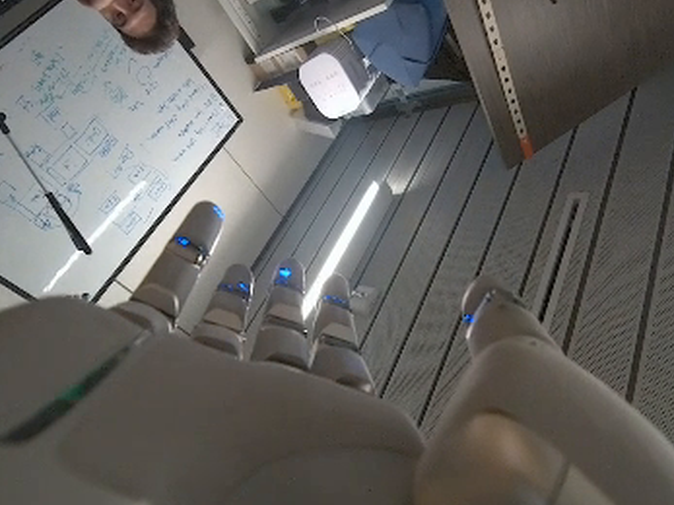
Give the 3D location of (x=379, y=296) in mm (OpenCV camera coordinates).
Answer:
(189, 171, 1807)

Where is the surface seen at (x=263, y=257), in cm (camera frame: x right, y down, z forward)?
(-40.0, 2.6, 245.1)

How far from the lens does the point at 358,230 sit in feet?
6.592

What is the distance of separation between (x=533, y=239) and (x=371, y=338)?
706mm

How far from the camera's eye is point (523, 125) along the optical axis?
153.7 cm

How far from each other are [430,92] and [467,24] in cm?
98.8

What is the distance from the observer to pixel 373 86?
2.081m

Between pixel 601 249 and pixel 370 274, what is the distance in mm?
921

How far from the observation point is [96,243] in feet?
5.794

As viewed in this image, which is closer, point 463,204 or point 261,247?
point 463,204

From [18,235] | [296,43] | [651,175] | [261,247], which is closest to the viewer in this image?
[651,175]

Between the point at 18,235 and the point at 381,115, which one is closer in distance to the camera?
the point at 18,235

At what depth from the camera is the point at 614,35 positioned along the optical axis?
4.321 ft

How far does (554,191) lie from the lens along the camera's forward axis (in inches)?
61.64

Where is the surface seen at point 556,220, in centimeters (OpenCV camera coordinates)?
(79.7, -10.7, 149.2)

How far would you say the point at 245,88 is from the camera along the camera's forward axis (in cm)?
227.5

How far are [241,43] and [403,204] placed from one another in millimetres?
1098

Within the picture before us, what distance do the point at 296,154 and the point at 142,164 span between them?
3.020ft

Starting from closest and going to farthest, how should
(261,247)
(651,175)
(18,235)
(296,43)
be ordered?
(651,175) < (18,235) < (296,43) < (261,247)

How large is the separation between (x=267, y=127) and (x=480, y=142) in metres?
1.144

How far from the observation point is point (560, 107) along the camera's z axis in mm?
1486

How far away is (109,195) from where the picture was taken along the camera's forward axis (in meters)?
1.775

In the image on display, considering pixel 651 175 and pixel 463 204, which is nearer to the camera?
pixel 651 175
